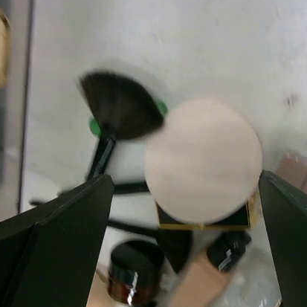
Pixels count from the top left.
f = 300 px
the round white puff at 203,160 distance (gripper tips) ... 52 mm.
